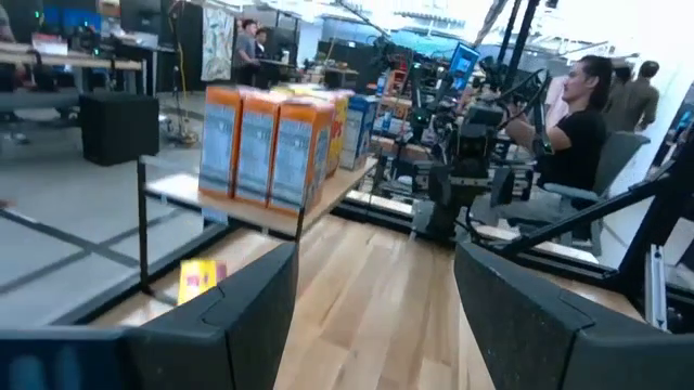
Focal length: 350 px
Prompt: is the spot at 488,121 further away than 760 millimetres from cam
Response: No.

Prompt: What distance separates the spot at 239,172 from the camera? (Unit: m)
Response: 0.40 metres.

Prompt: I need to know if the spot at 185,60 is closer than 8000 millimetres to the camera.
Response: Yes.

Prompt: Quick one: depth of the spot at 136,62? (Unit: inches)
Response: 139 inches.

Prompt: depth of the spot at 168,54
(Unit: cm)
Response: 374 centimetres.

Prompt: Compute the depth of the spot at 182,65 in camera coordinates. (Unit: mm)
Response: 3804 millimetres.

